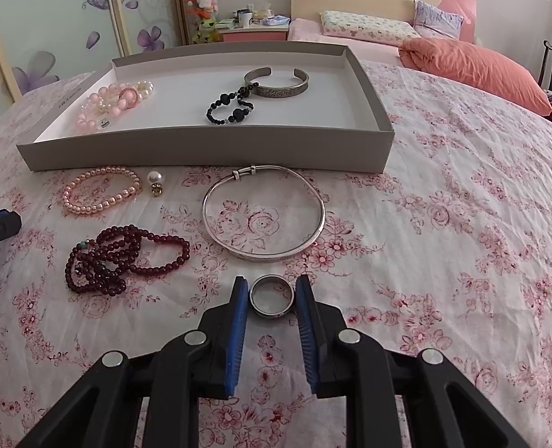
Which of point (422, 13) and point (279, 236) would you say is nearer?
point (279, 236)

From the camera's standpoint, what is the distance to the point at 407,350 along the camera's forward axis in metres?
0.109

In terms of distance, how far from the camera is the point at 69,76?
84.6cm

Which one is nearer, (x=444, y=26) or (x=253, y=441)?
(x=253, y=441)

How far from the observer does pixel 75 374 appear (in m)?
0.096

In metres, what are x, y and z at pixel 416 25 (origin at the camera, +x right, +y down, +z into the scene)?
(1.035, -1.435, 1.420)

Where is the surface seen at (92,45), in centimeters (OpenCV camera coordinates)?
(-91.2, -88.2, 92.7)

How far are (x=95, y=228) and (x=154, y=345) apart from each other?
9.2 centimetres

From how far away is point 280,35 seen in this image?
1531 millimetres

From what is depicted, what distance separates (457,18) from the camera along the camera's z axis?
4.248 feet

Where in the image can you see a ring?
(271, 295)

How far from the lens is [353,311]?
0.123 meters

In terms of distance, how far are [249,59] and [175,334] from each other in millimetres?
313

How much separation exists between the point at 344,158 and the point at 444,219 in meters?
0.078

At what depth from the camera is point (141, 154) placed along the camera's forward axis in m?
0.176

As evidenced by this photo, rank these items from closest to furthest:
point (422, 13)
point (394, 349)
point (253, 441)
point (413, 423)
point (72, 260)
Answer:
point (413, 423), point (253, 441), point (394, 349), point (72, 260), point (422, 13)

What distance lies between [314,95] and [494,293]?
0.750ft

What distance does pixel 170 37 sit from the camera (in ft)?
5.292
